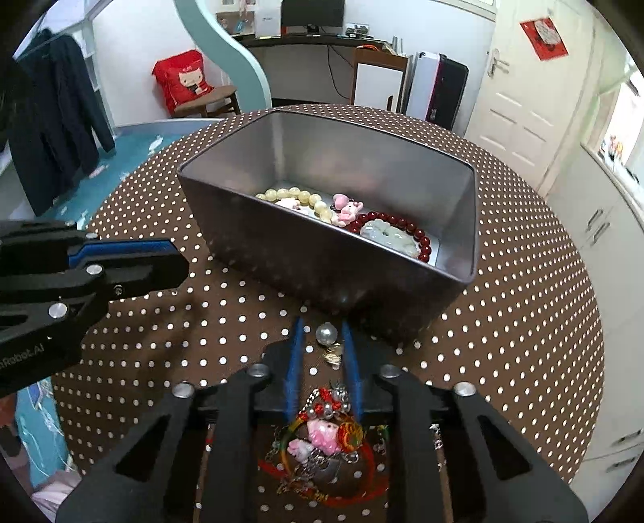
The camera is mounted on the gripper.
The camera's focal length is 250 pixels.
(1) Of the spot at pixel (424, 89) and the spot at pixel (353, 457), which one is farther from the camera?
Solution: spot at pixel (424, 89)
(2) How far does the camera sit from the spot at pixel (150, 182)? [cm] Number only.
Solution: 21.5
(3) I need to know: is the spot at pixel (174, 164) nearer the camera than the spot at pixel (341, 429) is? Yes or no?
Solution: no
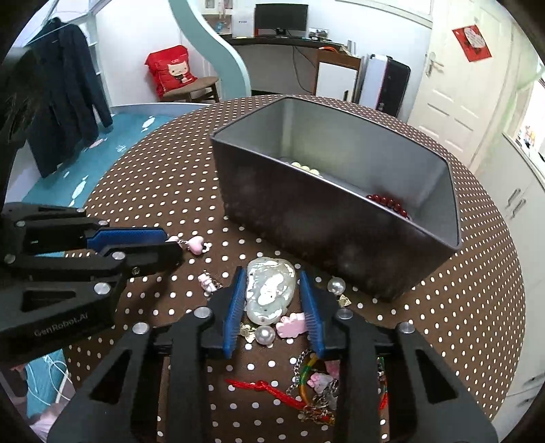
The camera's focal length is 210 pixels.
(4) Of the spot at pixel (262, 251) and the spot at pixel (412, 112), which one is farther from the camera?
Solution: spot at pixel (412, 112)
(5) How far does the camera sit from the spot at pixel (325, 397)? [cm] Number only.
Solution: 8.2
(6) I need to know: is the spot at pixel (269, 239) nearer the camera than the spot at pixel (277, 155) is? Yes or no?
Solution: yes
